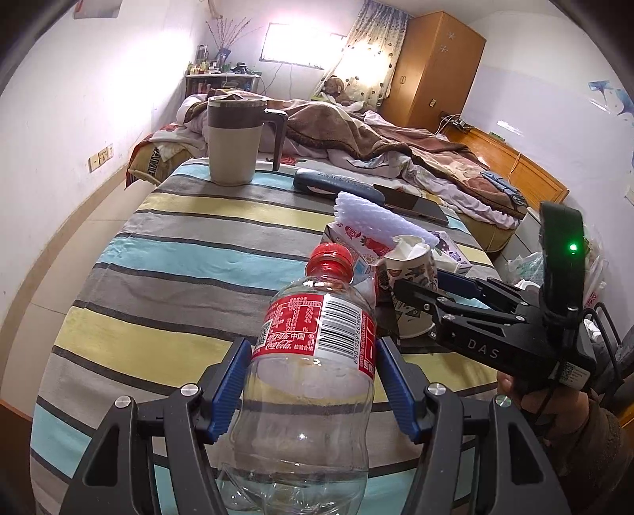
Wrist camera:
i need the depth for the surface at <222, 356>
(in cm) Answer in a sentence.
The depth is 16.4 cm.
Do you think the surface at <152, 265> or the surface at <278, 120> is closer to the camera? Answer in a sentence.
That's the surface at <152, 265>.
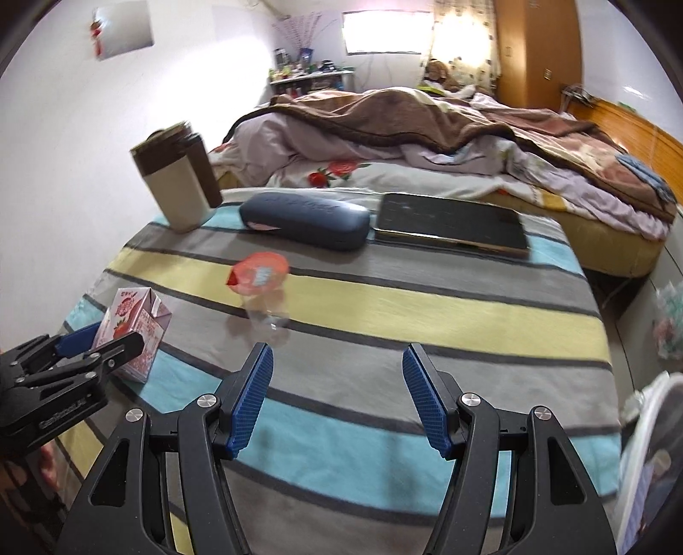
i need the depth for the surface at <320, 231>
(in cm) Answer in a sentence.
The depth is 22.5 cm.
Do you think the surface at <271, 303> or the surface at <179, 273> is closer to the camera? Answer in a sentence.
That's the surface at <271, 303>.
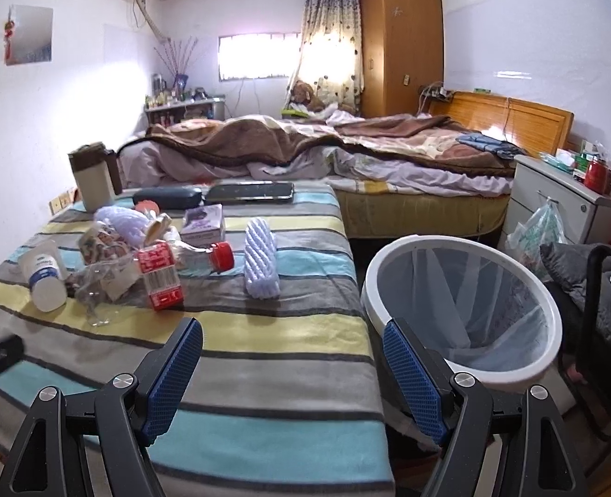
i need the depth for the surface at <196, 78>
(in cm) Answer in a sentence.
The depth is 250.7 cm.
Do you think the surface at <278, 378> or the surface at <107, 438> is closer to the camera? Answer in a sentence.
That's the surface at <107, 438>.
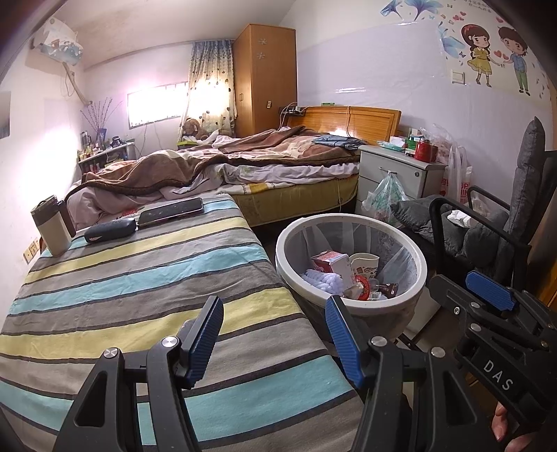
i need the depth for the surface at <267, 93>
(in cm) Answer in a sentence.
The depth is 189.1 cm.
Do you think the surface at <128, 110> or the surface at <319, 306> is closer to the camera? Answer in a sentence.
That's the surface at <319, 306>.
